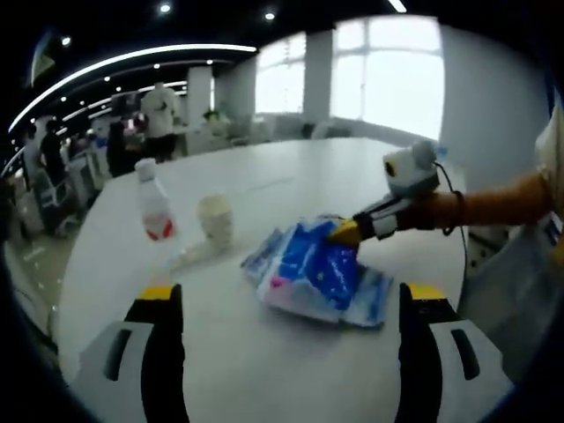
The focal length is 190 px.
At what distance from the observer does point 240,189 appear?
1.768 feet

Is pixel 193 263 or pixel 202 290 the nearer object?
pixel 202 290

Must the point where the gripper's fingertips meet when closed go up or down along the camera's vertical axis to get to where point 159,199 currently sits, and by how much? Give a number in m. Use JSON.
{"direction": "up", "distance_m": 0.060}

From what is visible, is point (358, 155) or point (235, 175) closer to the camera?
point (235, 175)

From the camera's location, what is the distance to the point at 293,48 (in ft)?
8.820

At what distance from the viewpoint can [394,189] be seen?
0.789 ft

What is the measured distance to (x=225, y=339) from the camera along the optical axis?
16.8 cm

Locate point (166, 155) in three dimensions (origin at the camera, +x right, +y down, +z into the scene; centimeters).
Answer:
(-168.8, -70.9, 211.0)

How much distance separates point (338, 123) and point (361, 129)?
0.414 meters

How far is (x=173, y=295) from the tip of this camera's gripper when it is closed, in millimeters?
76

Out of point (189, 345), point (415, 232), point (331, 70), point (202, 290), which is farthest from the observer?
point (331, 70)

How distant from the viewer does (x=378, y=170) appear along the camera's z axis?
0.785 metres

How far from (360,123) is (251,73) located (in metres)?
3.366

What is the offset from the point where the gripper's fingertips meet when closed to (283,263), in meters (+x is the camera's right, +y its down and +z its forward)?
(-0.004, 0.013, 0.082)

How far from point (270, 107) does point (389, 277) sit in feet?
13.922

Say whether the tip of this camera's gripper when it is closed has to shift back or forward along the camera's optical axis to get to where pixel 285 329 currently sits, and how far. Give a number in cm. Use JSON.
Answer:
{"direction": "forward", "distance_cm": 6.5}

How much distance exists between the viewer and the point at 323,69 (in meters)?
2.415

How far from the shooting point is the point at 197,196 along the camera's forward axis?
487mm

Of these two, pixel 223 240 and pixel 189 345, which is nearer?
pixel 189 345

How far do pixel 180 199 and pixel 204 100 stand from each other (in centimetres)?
550.4

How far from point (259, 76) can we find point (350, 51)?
8.294 ft

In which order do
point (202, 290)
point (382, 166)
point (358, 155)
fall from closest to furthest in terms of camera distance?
point (202, 290)
point (382, 166)
point (358, 155)

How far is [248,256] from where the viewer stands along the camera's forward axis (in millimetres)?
300

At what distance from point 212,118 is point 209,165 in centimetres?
266.9

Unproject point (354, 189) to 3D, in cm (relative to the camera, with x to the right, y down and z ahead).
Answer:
(20.6, -5.4, 56.5)

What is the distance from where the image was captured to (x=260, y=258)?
0.901 feet

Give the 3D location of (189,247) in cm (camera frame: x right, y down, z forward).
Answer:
(-18.4, 7.4, 30.5)
